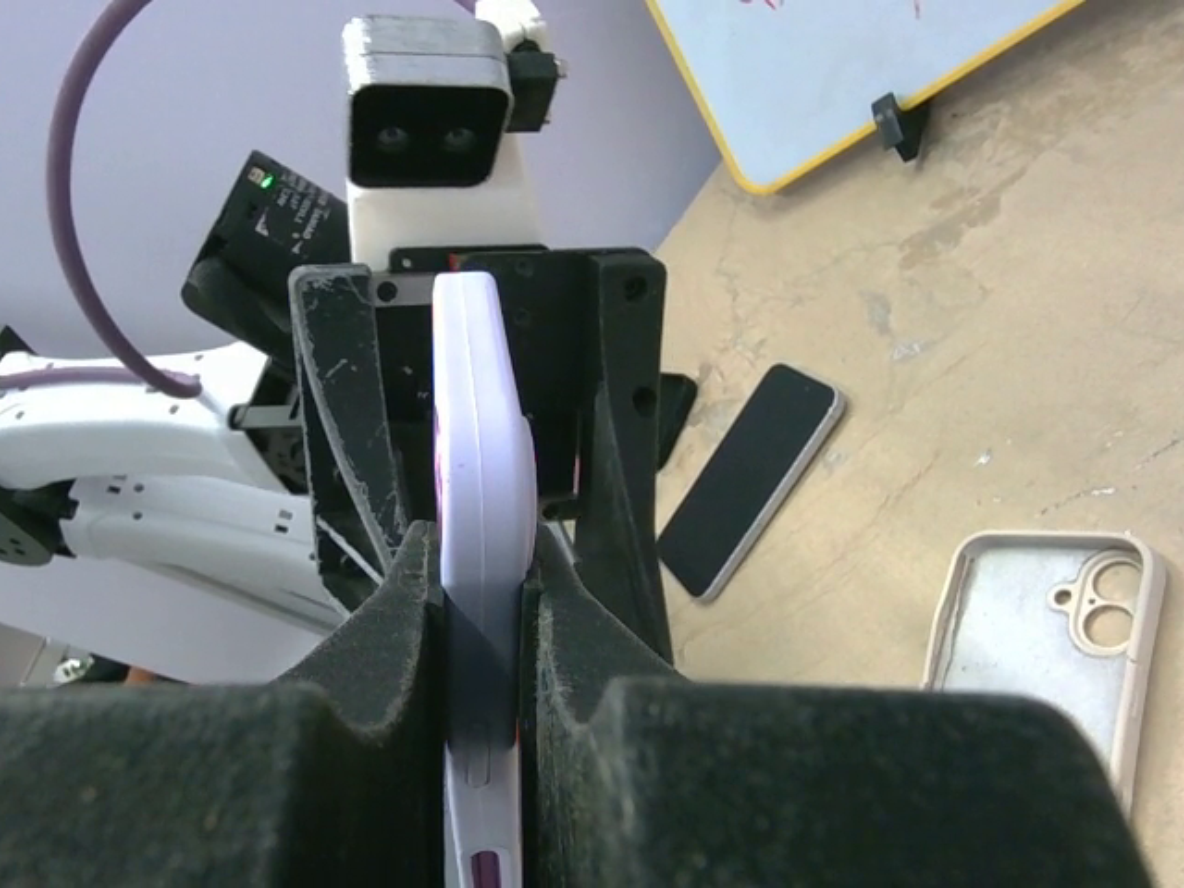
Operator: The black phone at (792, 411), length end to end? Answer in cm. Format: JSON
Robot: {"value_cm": 14.3}
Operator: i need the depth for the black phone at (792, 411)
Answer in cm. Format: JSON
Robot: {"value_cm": 46.8}
